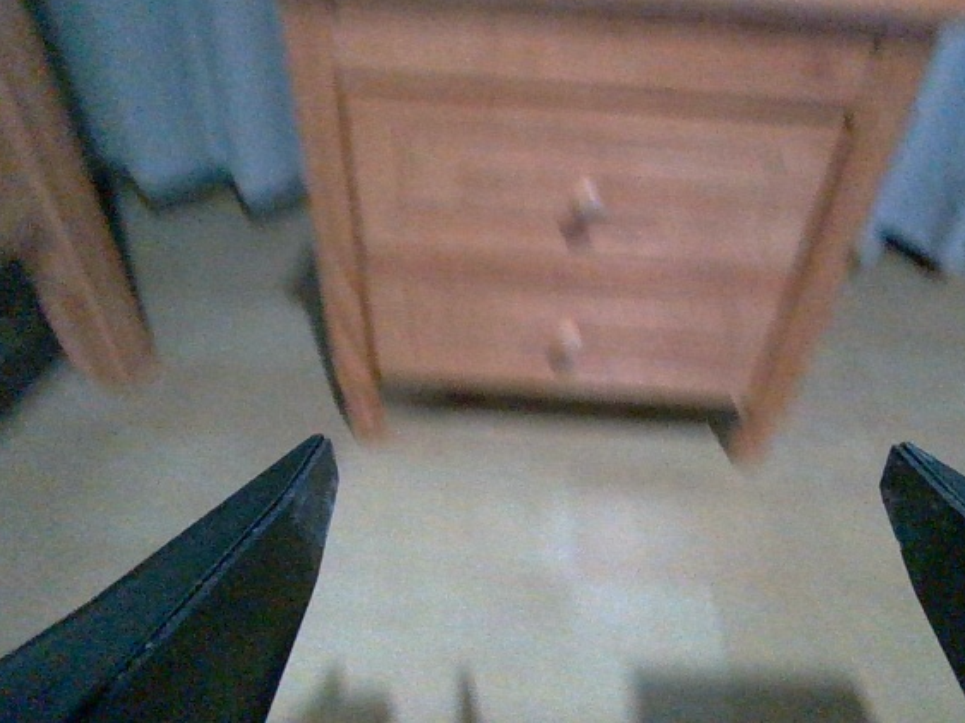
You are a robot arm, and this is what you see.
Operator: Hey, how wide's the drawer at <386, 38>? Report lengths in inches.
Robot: 2 in
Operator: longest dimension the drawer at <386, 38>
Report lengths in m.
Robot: 0.37 m
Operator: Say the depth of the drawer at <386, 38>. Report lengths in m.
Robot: 0.46 m
